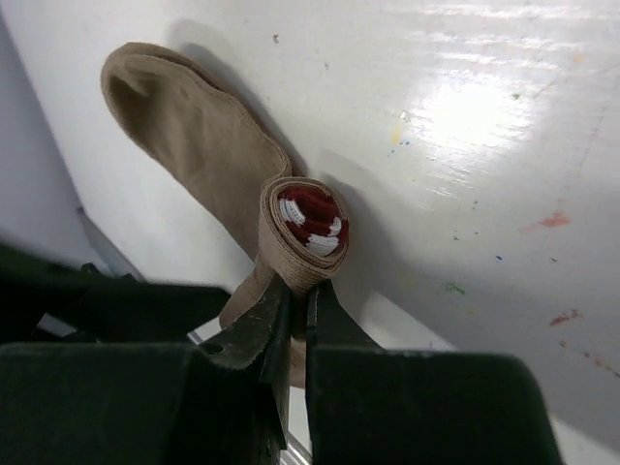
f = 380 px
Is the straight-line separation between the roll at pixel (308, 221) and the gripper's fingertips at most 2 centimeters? no
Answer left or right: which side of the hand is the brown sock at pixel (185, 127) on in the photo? left
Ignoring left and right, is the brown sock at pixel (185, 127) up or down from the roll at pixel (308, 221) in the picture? up
